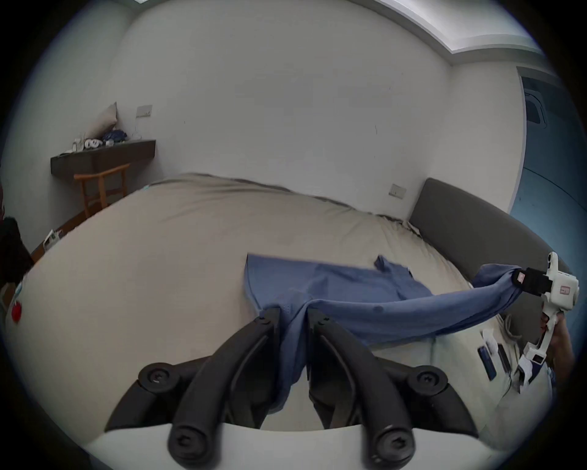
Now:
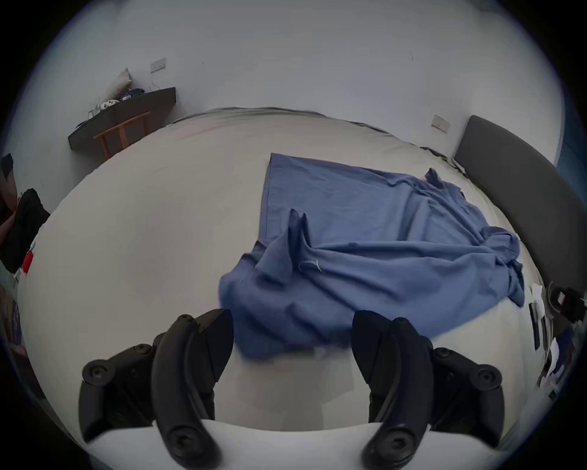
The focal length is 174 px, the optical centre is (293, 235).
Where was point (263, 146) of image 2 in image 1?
[239, 247]
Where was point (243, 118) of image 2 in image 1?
[217, 197]
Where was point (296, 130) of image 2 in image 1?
[265, 219]
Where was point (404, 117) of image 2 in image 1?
[363, 188]
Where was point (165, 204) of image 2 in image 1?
[167, 316]
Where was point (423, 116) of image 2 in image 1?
[380, 185]
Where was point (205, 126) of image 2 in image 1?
[183, 205]
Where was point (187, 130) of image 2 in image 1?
[166, 206]
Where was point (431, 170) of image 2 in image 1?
[379, 257]
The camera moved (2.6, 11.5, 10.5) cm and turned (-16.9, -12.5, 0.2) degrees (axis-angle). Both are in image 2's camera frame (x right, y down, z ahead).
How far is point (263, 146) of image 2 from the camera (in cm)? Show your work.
In image 1: (239, 247)
Lens distortion: too large to triangulate
Depth by eye ~ 40.3 cm
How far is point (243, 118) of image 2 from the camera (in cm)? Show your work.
In image 1: (217, 197)
Lens distortion: too large to triangulate
Depth by eye ~ 65.7 cm
